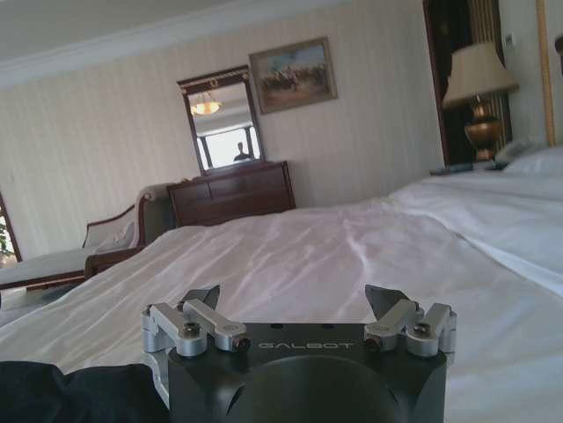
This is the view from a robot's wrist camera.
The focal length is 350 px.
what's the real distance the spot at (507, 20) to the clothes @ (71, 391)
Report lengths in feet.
about 9.2 ft
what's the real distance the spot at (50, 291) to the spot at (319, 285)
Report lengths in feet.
about 13.3 ft
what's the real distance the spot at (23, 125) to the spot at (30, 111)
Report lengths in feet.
about 0.6 ft
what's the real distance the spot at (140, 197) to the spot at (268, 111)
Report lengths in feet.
about 5.0 ft
